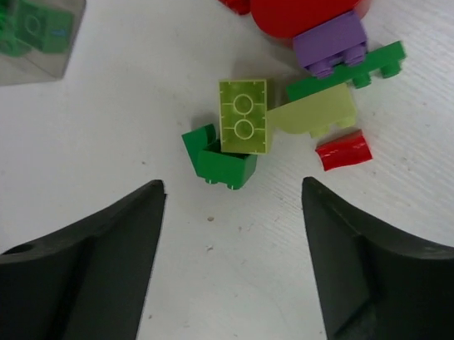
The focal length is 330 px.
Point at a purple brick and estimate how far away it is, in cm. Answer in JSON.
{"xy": [330, 48], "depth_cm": 14.7}
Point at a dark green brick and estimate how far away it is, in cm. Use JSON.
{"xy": [219, 159], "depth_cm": 21.0}
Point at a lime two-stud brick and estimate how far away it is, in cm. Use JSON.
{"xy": [243, 115], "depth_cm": 21.1}
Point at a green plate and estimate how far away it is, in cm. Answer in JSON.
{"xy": [347, 75], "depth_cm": 17.4}
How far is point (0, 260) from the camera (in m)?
0.062
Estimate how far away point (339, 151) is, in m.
0.207
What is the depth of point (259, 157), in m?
0.234
